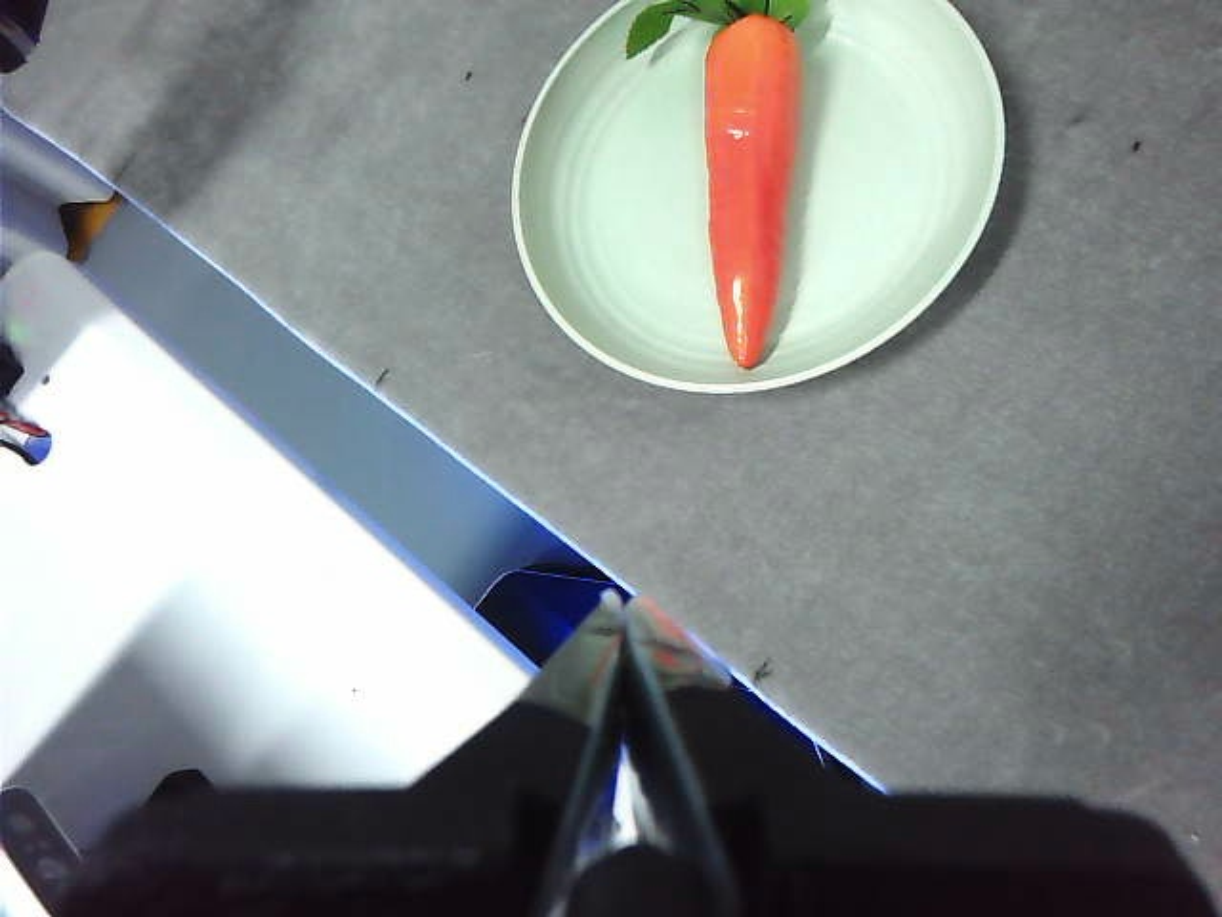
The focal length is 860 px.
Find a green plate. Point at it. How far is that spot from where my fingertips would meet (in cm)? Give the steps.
Where the fingertips would meet: pixel (625, 622), depth ~ 13.4 cm
Green plate: pixel (860, 213), depth ~ 35.2 cm
Ahead = object depth - fingertip depth = 35.2 - 13.4 = 21.8 cm
Right of the fingertips ~ 9.6 cm
Down from the fingertips ~ -12.5 cm
Straight-line distance = sqrt(ahead**2 + right**2 + down**2) = sqrt(21.8**2 + 9.6**2 + (-12.5)**2) = 26.9 cm
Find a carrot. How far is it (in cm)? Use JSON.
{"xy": [749, 182], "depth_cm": 33.5}
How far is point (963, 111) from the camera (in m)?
0.337
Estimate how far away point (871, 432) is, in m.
0.335
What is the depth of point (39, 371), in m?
0.515
